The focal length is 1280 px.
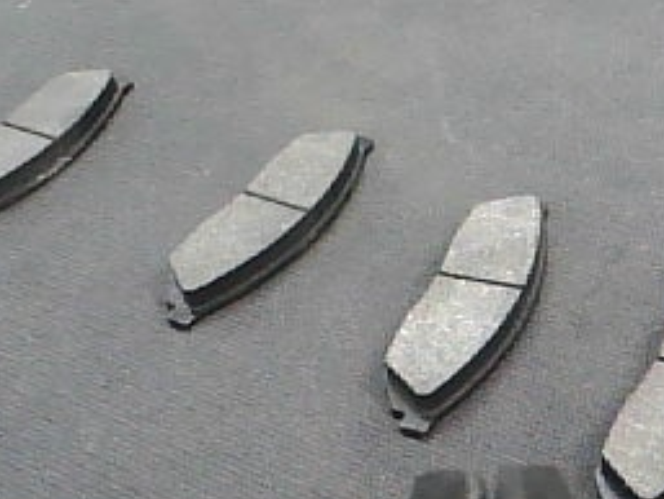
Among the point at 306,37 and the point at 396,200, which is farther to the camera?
the point at 306,37

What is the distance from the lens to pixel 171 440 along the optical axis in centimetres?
43.2

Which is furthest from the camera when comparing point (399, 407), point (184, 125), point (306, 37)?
point (306, 37)

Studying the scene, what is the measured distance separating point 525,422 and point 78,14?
0.348m

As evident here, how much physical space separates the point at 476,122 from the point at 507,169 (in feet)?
0.114

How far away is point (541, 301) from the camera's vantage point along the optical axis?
1.470 ft

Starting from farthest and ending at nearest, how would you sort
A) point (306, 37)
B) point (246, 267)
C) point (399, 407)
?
point (306, 37) > point (246, 267) > point (399, 407)

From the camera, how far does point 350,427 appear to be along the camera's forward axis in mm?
421

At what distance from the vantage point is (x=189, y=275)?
471 millimetres

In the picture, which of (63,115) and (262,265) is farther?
(63,115)

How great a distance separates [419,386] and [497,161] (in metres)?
0.132

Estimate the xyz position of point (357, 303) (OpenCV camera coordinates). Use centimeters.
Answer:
(1.0, 2.0, 46.3)

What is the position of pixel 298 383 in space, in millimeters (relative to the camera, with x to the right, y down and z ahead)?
(-11, 46, 440)

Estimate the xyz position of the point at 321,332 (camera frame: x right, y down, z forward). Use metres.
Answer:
(-0.003, 0.029, 0.455)

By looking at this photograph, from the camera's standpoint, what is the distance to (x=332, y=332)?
454 millimetres

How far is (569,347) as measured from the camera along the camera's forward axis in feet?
1.406

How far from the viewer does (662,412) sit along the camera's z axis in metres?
0.384

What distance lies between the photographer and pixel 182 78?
0.591m

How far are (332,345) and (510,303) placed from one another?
2.55 inches

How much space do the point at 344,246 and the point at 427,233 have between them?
0.032m

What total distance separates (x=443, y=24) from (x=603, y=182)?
0.137m

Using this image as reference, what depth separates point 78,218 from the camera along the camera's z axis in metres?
0.527

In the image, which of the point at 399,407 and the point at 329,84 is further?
the point at 329,84
